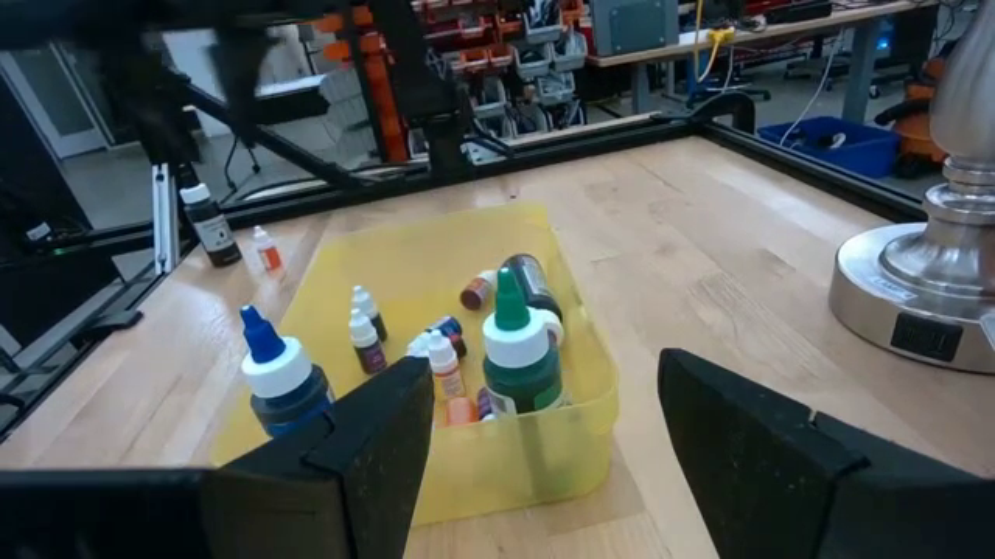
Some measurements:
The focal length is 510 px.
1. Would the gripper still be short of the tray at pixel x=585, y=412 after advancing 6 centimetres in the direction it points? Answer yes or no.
Yes
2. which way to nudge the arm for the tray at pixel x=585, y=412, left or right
Right
